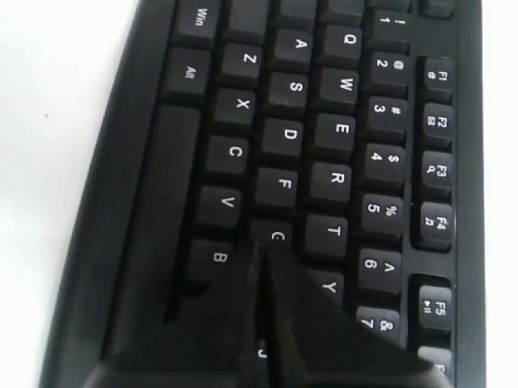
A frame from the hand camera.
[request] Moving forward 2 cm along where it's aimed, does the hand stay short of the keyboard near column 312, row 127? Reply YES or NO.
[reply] YES
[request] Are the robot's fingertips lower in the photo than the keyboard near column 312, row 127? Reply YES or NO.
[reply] YES
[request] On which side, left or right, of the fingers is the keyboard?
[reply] Right
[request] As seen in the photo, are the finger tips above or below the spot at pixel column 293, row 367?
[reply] Above
